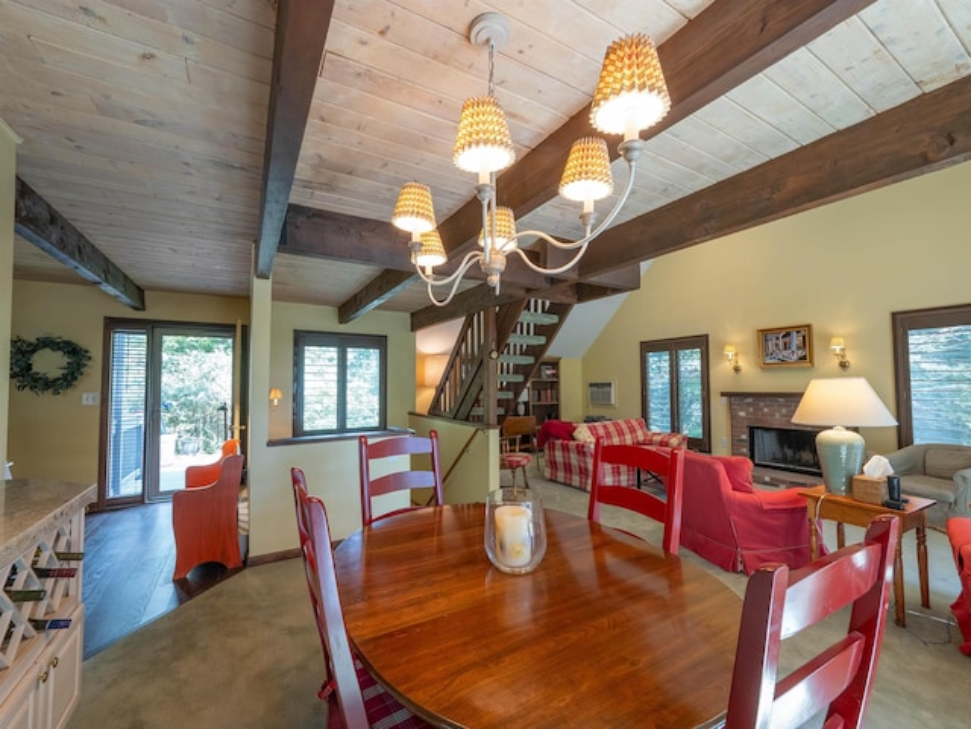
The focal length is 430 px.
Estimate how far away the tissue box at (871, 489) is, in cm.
241.0
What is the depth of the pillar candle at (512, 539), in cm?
122.8
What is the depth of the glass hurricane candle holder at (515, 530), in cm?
124.0
